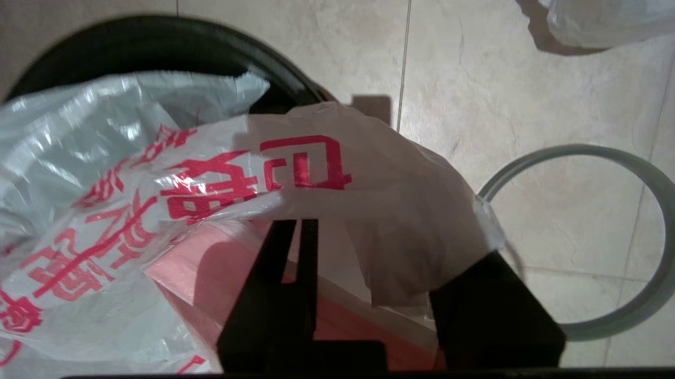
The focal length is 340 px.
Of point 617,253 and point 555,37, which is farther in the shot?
point 617,253

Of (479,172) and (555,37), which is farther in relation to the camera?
(479,172)

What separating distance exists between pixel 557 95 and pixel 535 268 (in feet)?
0.725

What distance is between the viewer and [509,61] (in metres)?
0.399

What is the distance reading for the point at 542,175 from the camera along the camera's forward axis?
1.379 feet

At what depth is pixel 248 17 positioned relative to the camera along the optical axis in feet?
1.439

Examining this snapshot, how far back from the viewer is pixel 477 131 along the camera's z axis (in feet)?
1.376

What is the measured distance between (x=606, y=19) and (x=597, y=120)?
14.6cm

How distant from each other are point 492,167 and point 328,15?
0.280 meters

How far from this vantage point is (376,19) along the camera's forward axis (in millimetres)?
410

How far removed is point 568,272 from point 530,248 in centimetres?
6.0

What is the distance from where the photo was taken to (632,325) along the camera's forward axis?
435 millimetres

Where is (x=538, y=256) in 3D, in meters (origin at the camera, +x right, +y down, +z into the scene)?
(0.261, 0.086, 0.439)

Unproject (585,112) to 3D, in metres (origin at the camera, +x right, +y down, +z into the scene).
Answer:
(0.295, -0.094, 0.400)

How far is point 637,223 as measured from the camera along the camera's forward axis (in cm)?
41.5

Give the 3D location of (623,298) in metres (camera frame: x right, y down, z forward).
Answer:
(0.369, 0.140, 0.433)

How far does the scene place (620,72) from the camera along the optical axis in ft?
1.269

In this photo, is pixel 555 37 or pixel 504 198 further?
pixel 504 198

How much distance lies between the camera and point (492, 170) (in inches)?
16.76

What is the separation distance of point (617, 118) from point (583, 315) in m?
0.256

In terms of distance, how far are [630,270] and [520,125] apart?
0.236 m
